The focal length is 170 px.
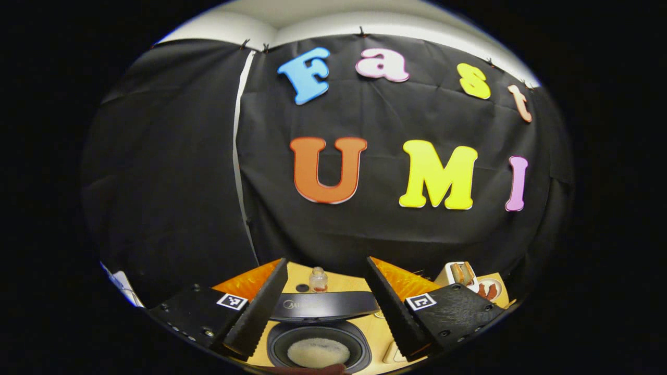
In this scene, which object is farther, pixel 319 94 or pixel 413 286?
pixel 319 94

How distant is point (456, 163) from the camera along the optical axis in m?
0.507

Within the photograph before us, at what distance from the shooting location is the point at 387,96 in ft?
1.770

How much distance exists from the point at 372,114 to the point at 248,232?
89.0 centimetres

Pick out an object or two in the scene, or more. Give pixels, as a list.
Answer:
- pot (318, 352)

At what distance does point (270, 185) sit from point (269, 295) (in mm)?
677

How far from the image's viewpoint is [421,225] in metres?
0.569

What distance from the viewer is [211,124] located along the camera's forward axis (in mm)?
533

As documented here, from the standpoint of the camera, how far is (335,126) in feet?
2.013

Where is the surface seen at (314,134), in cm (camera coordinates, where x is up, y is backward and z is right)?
(24.8, -63.6, -7.5)

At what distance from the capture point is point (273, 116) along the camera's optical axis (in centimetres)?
65.9

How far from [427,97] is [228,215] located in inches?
42.05

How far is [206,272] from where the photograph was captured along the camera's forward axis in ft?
1.746

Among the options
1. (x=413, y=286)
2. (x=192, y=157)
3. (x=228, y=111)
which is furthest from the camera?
(x=228, y=111)

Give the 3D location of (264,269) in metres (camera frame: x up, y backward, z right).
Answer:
(-0.077, -0.117, -0.057)

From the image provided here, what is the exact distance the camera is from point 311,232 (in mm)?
684

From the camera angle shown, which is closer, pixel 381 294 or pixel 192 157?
pixel 381 294

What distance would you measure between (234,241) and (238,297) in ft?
2.718
